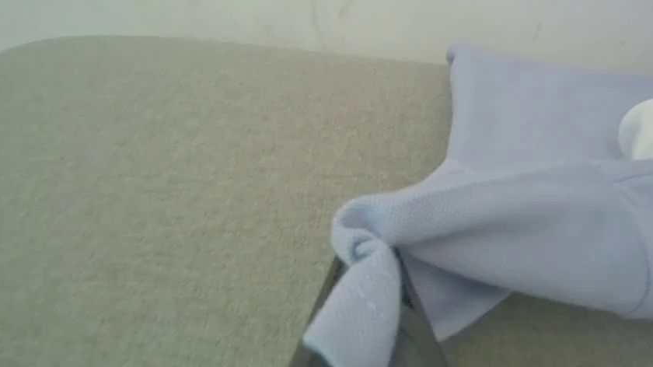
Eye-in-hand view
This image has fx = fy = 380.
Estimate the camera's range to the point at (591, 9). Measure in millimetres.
406
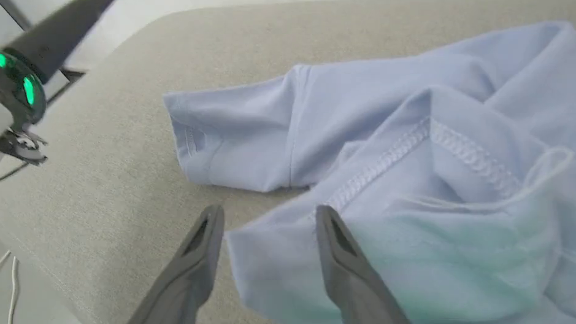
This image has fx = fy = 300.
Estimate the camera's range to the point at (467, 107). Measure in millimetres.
125
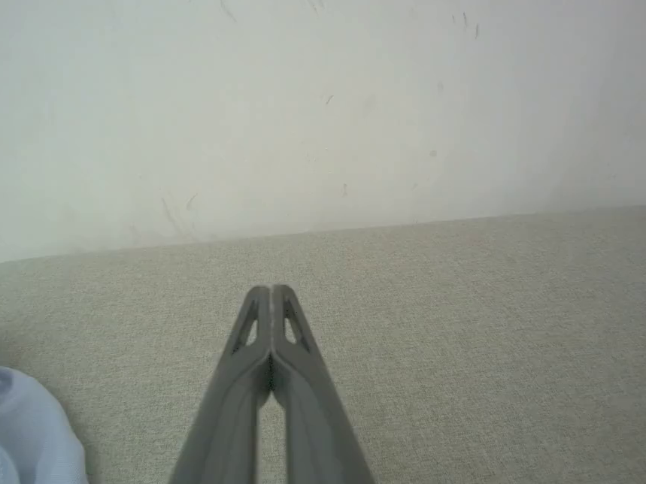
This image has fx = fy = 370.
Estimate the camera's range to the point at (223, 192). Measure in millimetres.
530
